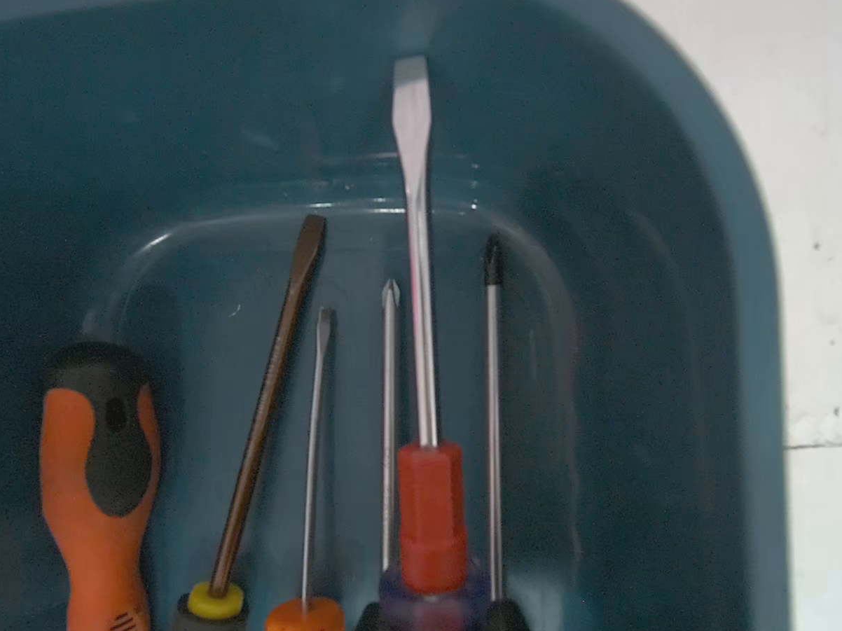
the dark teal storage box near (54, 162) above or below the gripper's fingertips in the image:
above
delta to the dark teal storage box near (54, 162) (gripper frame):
7.7 centimetres to the left / 7.5 centimetres up / 4.3 centimetres forward
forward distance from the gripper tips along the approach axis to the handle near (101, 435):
3.3 centimetres
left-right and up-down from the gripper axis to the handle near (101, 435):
7.8 centimetres to the left / 1.6 centimetres up
